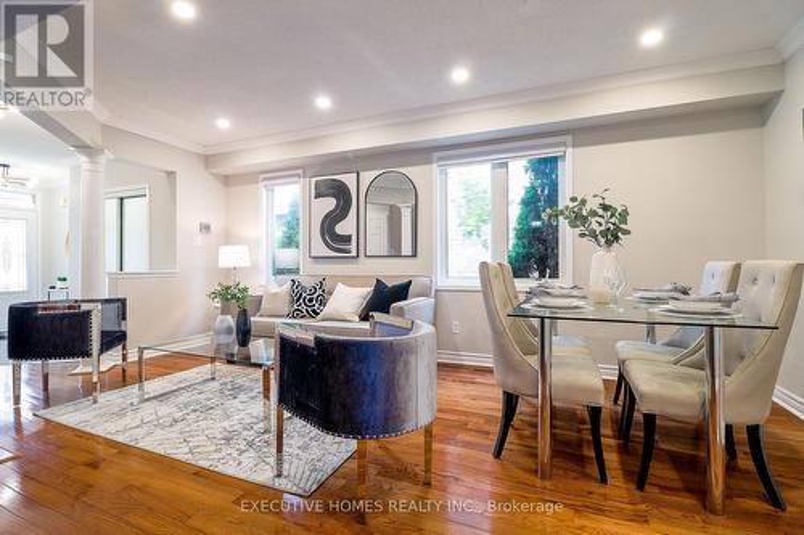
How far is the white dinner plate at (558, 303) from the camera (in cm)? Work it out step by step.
Endpoints: (530, 301), (587, 304)
Physical size ≈ 28.4 cm
Apparent size = √((587 − 530)² + (304 − 301)²) = 57 px
Focal length ≈ 370 px
Distance = focal length × physical size ÷ apparent size = 370 × 28.4 ÷ 57 = 184.4 cm
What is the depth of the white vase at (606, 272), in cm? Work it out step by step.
Endpoints: (606, 249), (606, 303)
Physical size ≈ 33.1 cm
Apparent size = 303 − 249 = 54 px
Distance = focal length × physical size ÷ apparent size = 370 × 33.1 ÷ 54 = 226.8 cm
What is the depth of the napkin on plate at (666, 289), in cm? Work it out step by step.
Endpoints: (633, 289), (690, 292)
Physical size ≈ 34.8 cm
Apparent size = √((690 − 633)² + (292 − 289)²) = 57 px
Distance = focal length × physical size ÷ apparent size = 370 × 34.8 ÷ 57 = 225.9 cm
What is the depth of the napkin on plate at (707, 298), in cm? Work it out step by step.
Endpoints: (672, 299), (738, 298)
Physical size ≈ 29.3 cm
Apparent size = √((738 − 672)² + (299 − 298)²) = 66 px
Distance = focal length × physical size ÷ apparent size = 370 × 29.3 ÷ 66 = 164.3 cm
